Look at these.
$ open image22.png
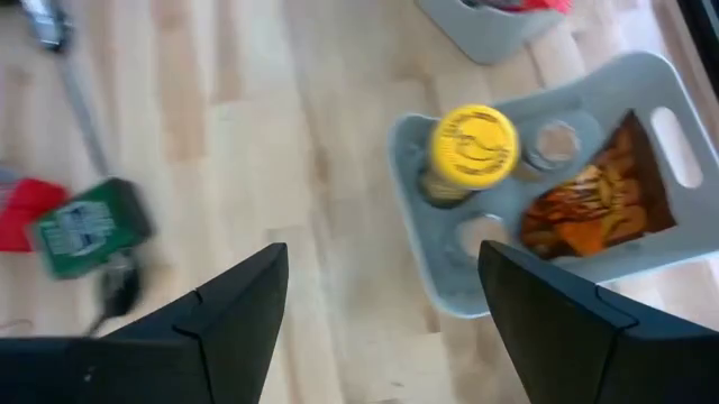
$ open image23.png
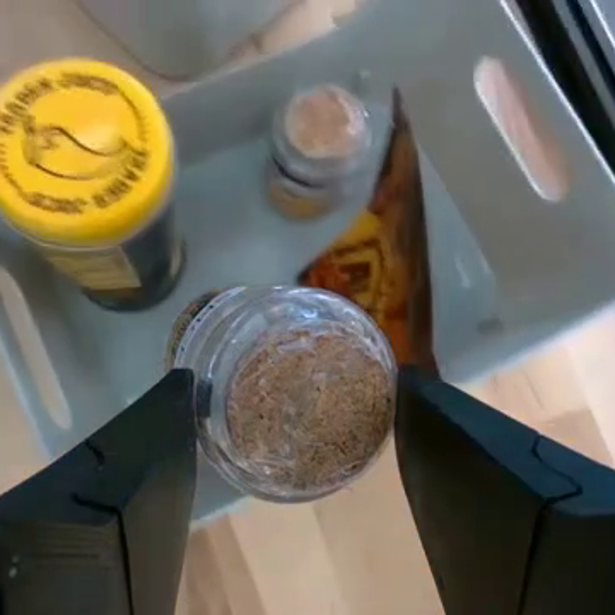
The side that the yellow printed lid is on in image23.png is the left.
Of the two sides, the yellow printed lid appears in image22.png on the right.
